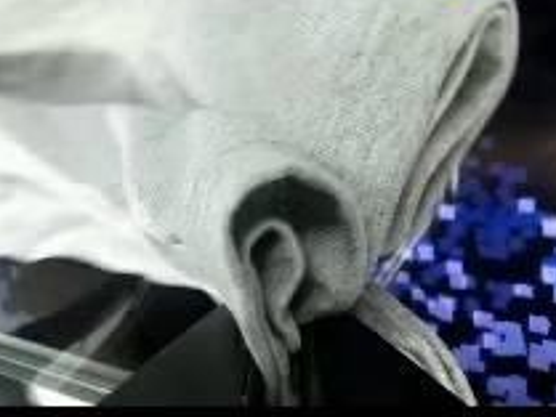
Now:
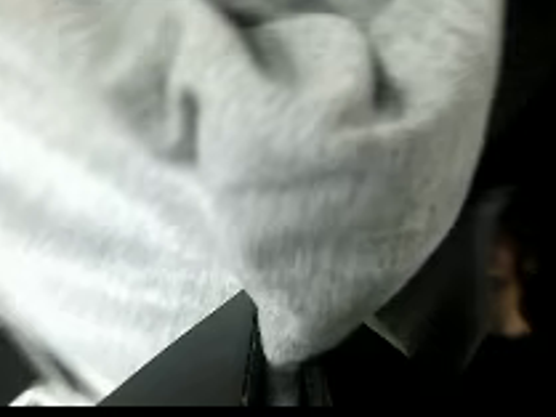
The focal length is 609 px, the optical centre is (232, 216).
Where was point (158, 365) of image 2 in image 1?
on the gripper
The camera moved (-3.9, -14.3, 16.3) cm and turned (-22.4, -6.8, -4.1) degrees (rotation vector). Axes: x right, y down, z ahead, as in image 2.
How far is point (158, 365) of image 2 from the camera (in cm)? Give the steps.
In image 1: it moves with the camera, so can't triangulate
Depth by eye ≈ 11.9 cm
